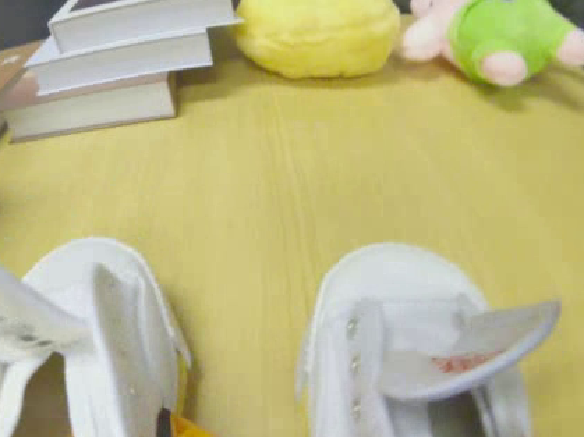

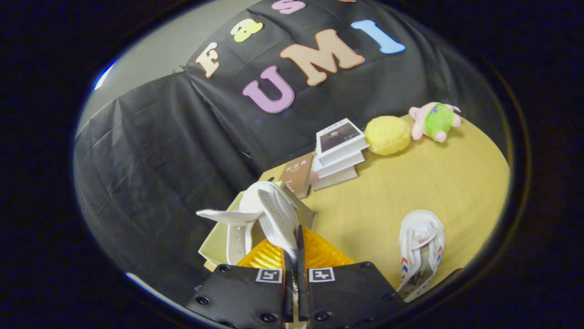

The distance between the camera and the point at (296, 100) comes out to 0.836 m.
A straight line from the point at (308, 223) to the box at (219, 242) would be 0.256 m long.
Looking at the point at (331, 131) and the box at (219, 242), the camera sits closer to the box at (219, 242).
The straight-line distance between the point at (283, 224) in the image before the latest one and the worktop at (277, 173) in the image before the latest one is 0.059 m.
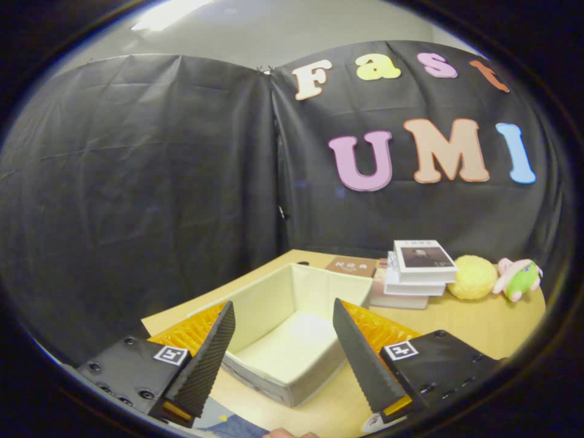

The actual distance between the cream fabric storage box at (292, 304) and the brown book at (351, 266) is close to 0.290 m.
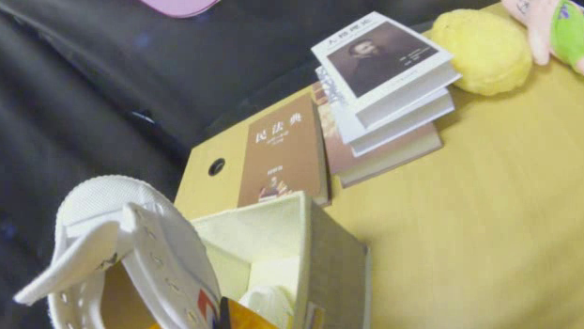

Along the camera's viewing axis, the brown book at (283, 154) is 0.557 m out.
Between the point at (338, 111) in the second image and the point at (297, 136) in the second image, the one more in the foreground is the point at (338, 111) in the second image.
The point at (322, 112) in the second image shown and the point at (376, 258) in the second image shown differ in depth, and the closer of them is the point at (376, 258) in the second image shown.
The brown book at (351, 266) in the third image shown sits 0.636 m from the camera.
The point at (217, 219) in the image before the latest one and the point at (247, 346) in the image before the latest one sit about 0.683 m from each other.
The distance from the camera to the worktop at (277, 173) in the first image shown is 0.322 m.
